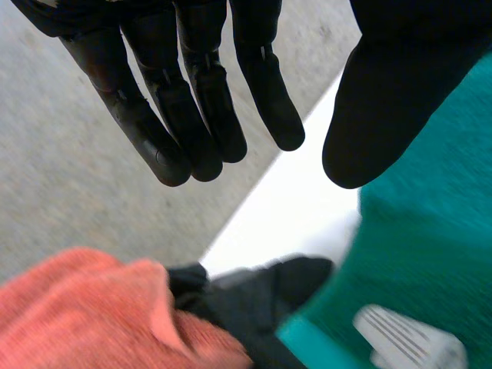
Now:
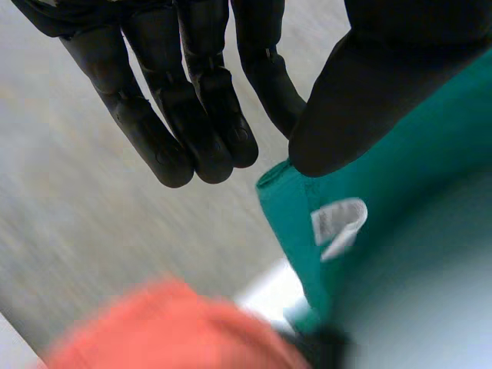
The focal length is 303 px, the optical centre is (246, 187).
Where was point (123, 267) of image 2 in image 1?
[50, 253]
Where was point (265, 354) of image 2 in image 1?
[138, 338]
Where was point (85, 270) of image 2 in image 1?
[1, 269]
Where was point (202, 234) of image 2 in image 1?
[137, 187]
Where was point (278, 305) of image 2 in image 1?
[246, 243]
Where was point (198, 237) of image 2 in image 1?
[133, 191]
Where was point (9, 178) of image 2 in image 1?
out of view
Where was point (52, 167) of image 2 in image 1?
out of view
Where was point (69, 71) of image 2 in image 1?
out of view
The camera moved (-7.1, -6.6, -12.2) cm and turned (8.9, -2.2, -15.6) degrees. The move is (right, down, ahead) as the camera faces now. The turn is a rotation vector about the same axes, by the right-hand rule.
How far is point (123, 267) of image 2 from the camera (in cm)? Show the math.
Match in image 1: (50, 253)
Lens distortion: small
Corrected for the turn = (50, 253) rotated by (-8.9, 2.2, 15.6) degrees = (43, 246)
Shift in x = 43 − 123 = -80 px
Pixels from centre = 43 − 246 = -203 px
Depth = (focal length × move right − pixels from centre × move ahead) ÷ shift = (303 × (-7.1) − (-203) × (-12.2)) ÷ (-80) = (-2151.3 − 2476.6) ÷ (-80) = -4627.9 ÷ (-80) = 57.8 cm
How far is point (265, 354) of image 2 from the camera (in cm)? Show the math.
Match in image 1: (138, 338)
Lens distortion: small
Corrected for the turn = (138, 338) rotated by (-8.9, 2.2, 15.6) degrees = (96, 361)
Shift in x = 96 − 265 = -169 px
Pixels from centre = 96 − 246 = -150 px
Depth = (focal length × move right − pixels from centre × move ahead) ÷ shift = (303 × (-7.1) − (-150) × (-12.2)) ÷ (-169) = (-2151.3 − 1830) ÷ (-169) = -3981.3 ÷ (-169) = 23.6 cm
